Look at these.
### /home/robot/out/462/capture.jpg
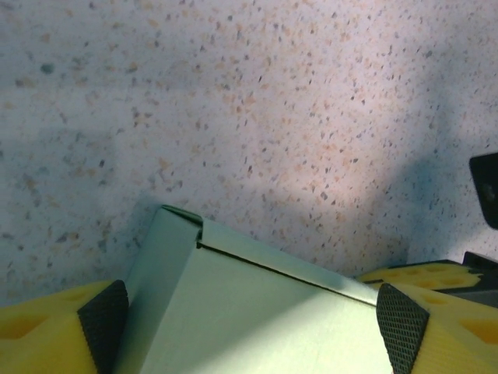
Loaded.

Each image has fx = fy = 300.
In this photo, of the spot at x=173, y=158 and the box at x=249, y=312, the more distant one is the spot at x=173, y=158.
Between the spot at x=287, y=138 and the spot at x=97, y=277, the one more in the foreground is the spot at x=97, y=277.
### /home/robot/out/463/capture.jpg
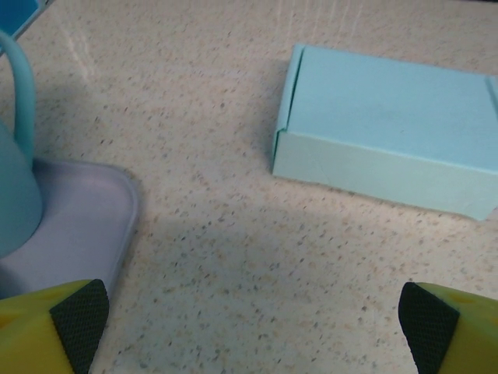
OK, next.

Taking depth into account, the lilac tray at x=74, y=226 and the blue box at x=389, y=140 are 20 cm apart.
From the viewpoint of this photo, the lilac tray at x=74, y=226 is 19 cm away.
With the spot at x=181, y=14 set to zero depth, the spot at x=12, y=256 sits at -17 cm.
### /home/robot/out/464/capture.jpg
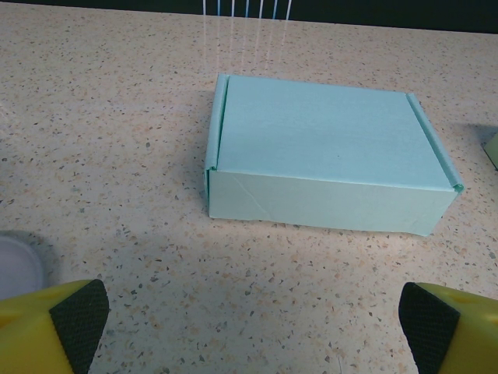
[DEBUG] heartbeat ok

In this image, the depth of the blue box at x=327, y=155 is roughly 18 cm.
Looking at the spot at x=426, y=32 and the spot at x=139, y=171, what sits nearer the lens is the spot at x=139, y=171.
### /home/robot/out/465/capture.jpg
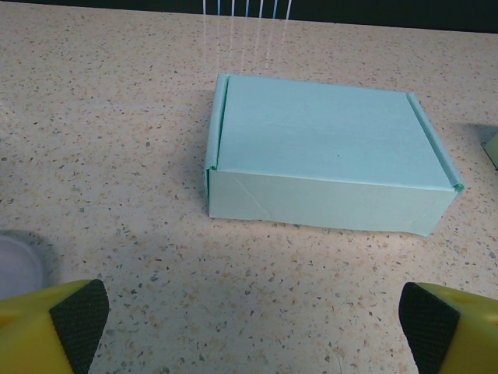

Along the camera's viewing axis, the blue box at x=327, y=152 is 19 cm out.
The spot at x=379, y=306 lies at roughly 17 cm from the camera.
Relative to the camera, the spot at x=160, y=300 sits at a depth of 16 cm.
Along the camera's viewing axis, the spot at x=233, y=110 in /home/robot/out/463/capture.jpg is 26 cm out.
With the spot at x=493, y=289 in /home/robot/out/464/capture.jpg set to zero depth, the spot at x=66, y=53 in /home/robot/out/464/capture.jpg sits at 12 cm.
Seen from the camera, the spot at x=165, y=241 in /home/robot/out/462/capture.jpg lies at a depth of 9 cm.
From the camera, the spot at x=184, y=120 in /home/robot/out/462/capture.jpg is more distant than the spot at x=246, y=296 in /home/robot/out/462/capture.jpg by 2 cm.
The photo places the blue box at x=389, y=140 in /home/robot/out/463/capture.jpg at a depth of 19 cm.
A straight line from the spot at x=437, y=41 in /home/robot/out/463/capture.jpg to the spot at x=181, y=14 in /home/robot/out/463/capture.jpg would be 29 cm long.
